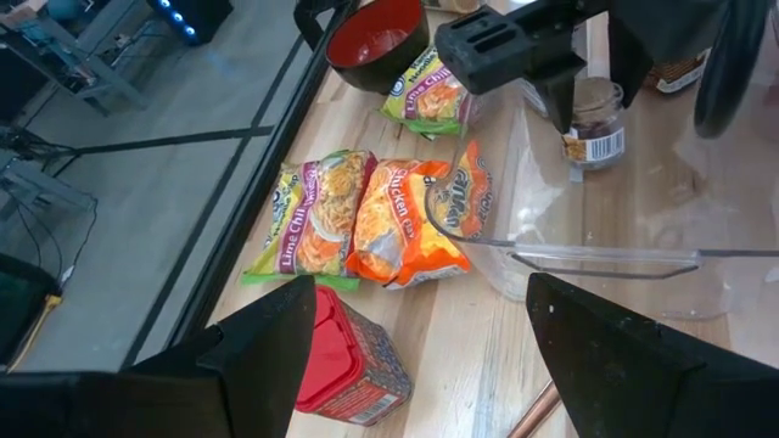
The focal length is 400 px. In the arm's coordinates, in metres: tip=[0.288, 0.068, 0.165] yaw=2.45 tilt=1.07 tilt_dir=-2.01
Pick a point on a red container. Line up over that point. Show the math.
Red container: pixel (353, 358)
Going straight down, the gripper lands at: (531, 416)
Error right in the picture ≈ -0.078 m
Error up in the picture ≈ 0.021 m
Picture right, in the arm's axes = (cos(yaw), sin(yaw)) = (cos(2.45), sin(2.45)) = (-0.770, 0.638)
Picture up, in the arm's axes = (-sin(yaw), cos(yaw)) = (-0.638, -0.770)
Move = error right × picture right + error up × picture up = -0.078 × (-0.770, 0.638) + 0.021 × (-0.638, -0.770) = (0.047, -0.066) m
Target = tip + move = (0.288, 0.068) + (0.047, -0.066) = (0.335, 0.002) m
Length of the move = √(0.047² + (-0.066)²) = 0.081 m
Lined up already (within 0.02 m)? 0.081 ≥ 0.02, so no
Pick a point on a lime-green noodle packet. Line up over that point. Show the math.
Lime-green noodle packet: pixel (309, 219)
Going straight down, the gripper lands at: (531, 416)
Error right in the picture ≈ -0.144 m
Error up in the picture ≈ 0.158 m
Picture right, in the arm's axes = (cos(yaw), sin(yaw)) = (cos(2.45), sin(2.45)) = (-0.770, 0.638)
Picture up, in the arm's axes = (-sin(yaw), cos(yaw)) = (-0.638, -0.770)
Move = error right × picture right + error up × picture up = -0.144 × (-0.770, 0.638) + 0.158 × (-0.638, -0.770) = (0.010, -0.214) m
Target = tip + move = (0.288, 0.068) + (0.010, -0.214) = (0.298, -0.146) m
Length of the move = √(0.010² + (-0.214)²) = 0.214 m
Lined up already (within 0.02 m)? 0.214 ≥ 0.02, so no
